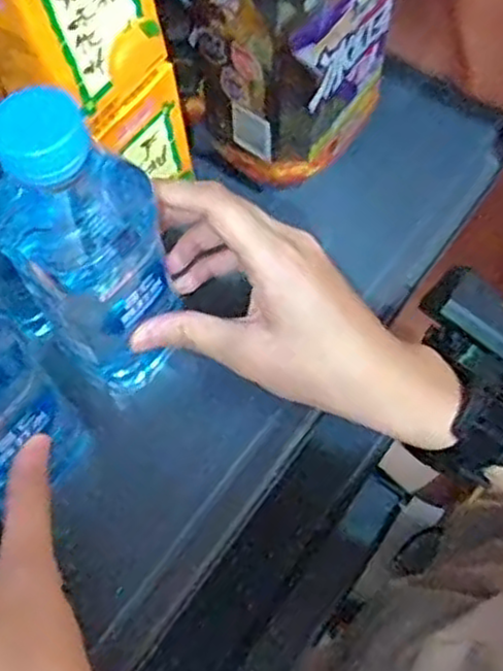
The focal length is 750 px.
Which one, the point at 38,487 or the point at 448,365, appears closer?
the point at 38,487

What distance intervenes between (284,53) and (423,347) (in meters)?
0.155

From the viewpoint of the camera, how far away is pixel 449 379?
1.176 feet

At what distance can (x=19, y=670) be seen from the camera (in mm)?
276

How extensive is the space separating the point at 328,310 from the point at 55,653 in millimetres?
167

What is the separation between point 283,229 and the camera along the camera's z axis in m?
0.336

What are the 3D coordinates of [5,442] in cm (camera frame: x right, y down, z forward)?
(-9.9, 4.1, 31.1)

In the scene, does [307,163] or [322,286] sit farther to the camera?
[307,163]

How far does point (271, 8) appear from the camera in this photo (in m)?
0.318

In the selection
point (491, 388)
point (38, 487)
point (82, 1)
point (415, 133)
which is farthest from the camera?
point (415, 133)

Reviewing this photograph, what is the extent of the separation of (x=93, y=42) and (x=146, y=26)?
0.032m

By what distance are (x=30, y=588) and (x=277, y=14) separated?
0.830 feet

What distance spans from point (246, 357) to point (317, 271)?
0.050 m

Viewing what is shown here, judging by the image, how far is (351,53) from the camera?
0.356 metres

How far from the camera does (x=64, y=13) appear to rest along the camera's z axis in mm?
276

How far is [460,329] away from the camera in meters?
0.376

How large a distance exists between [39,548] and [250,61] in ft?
0.750

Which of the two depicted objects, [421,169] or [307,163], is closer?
[307,163]

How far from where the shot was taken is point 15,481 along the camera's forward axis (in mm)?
309

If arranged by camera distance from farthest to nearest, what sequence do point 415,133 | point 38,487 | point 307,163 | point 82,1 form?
point 415,133 > point 307,163 > point 38,487 > point 82,1

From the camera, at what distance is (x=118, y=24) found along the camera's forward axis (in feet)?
1.005

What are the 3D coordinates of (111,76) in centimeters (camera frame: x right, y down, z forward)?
(-6.1, -11.4, 31.8)

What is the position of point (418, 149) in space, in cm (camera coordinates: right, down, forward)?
(10.7, -12.0, 47.0)
